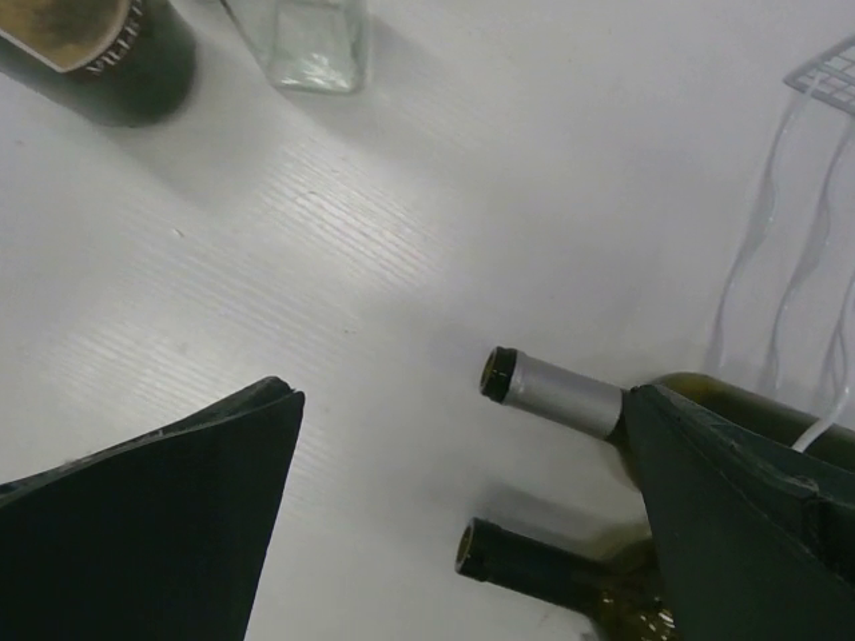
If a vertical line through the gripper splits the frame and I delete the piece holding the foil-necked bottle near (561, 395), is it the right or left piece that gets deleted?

Right.

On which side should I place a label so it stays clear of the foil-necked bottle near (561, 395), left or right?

Left.

